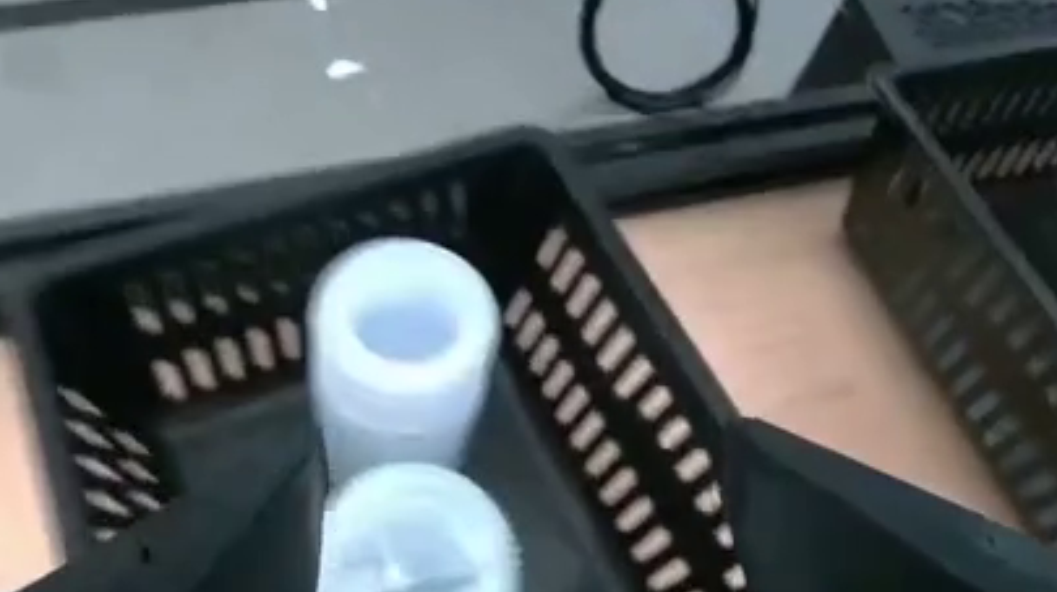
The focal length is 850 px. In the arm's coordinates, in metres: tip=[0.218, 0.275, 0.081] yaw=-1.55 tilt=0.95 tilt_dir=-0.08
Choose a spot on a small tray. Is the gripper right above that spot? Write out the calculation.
Small tray: at (598, 387)
Going straight down, the gripper lands at: (494, 514)
Gap right in the image: about 0.029 m
Gap up in the image: about 0.039 m
Image right, in the arm's axes = (cos(yaw), sin(yaw)) = (cos(-1.55), sin(-1.55)) = (0.021, -1.000)
Image up, in the arm's axes = (-sin(yaw), cos(yaw)) = (1.000, 0.021)
Move = gap right * image right + gap up * image up = 0.029 * (0.021, -1.000) + 0.039 * (1.000, 0.021) = (0.040, -0.028) m
New position = tip + move = (0.218, 0.275) + (0.040, -0.028) = (0.258, 0.247) m
Length of the move = sqrt(0.040^2 + (-0.028)^2) = 0.049 m
Lined up (within 0.02 m)? 0.049 >= 0.02, so no
